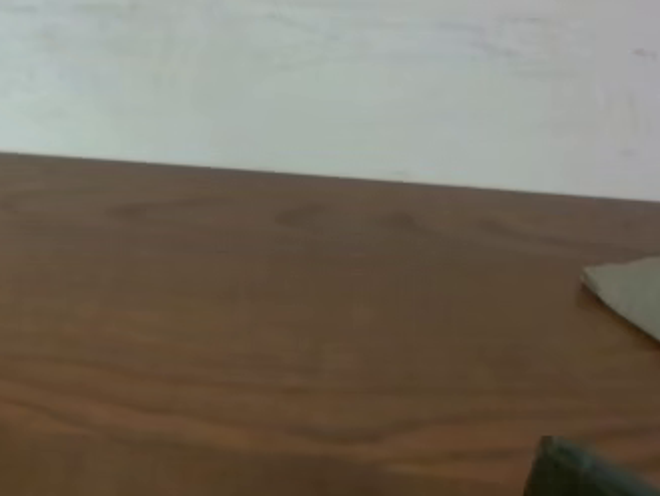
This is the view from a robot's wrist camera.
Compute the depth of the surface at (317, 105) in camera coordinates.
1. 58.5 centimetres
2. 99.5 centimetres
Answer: 1. 58.5 centimetres
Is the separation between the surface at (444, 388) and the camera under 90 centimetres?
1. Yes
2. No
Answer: 1. Yes
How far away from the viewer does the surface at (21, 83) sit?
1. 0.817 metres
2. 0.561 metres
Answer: 2. 0.561 metres
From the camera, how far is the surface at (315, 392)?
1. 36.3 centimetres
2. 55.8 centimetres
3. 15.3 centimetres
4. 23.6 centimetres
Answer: 1. 36.3 centimetres
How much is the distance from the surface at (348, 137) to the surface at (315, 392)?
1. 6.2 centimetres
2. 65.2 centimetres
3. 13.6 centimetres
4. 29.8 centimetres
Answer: 4. 29.8 centimetres
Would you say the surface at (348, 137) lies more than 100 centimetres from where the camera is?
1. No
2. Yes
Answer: 1. No
